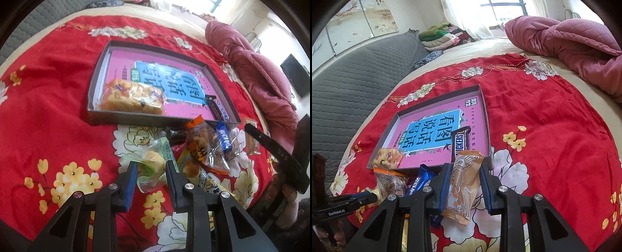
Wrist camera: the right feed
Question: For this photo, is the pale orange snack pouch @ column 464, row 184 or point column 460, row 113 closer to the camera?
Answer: pale orange snack pouch @ column 464, row 184

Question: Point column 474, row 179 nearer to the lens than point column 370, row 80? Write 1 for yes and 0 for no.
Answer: 1

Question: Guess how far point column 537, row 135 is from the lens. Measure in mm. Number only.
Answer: 183

